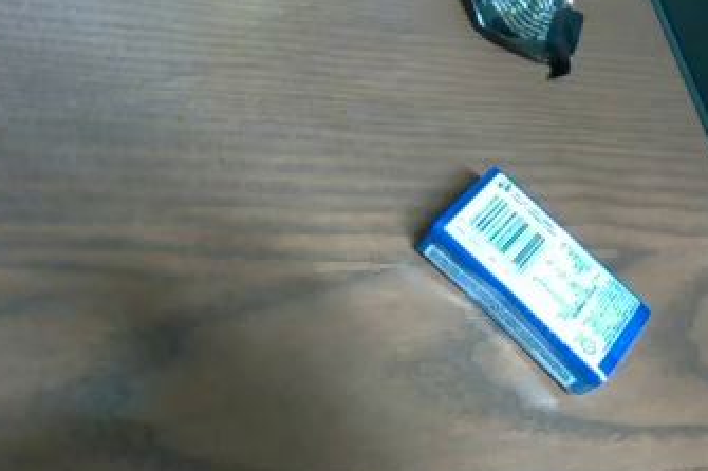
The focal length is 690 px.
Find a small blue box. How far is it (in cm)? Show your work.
Pixel: (495, 246)
Edges: (455, 204), (618, 359)
Size in pixels = √((618 - 455)² + (359 - 204)²) = 225 px
Physical size ≈ 7.5 cm
Depth = focal length · physical size / size in pixels = 690 · 7.5 / 225 = 23.0 cm
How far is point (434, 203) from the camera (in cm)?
25.3
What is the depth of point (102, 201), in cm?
21.0
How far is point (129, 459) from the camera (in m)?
0.186
